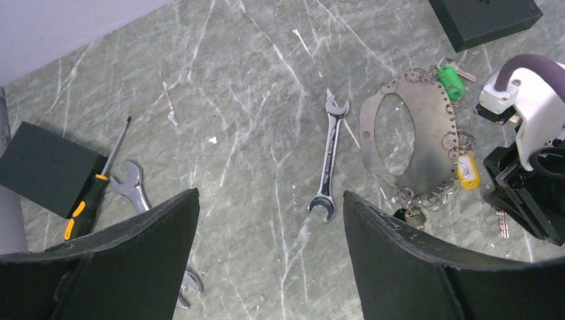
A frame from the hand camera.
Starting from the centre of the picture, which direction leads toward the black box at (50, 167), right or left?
Left.
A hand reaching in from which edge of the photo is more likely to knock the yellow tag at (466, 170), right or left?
Right.
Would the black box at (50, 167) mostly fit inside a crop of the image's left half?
Yes.
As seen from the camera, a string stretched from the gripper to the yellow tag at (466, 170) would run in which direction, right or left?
Right.
